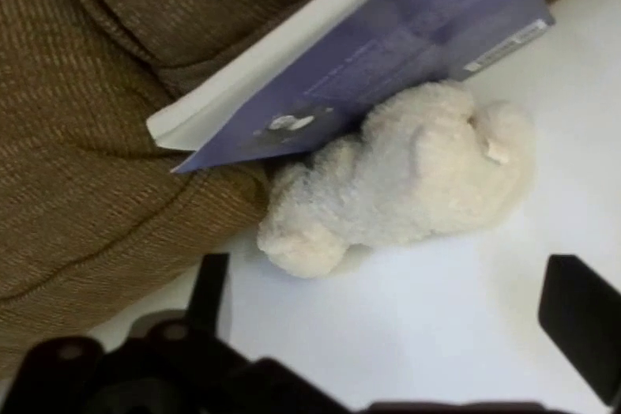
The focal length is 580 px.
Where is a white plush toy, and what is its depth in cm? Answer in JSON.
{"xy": [397, 171], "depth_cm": 31.3}
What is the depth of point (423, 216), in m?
0.323
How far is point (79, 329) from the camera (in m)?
0.402
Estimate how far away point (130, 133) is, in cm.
28.2
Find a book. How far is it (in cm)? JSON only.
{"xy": [397, 44], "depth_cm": 25.9}
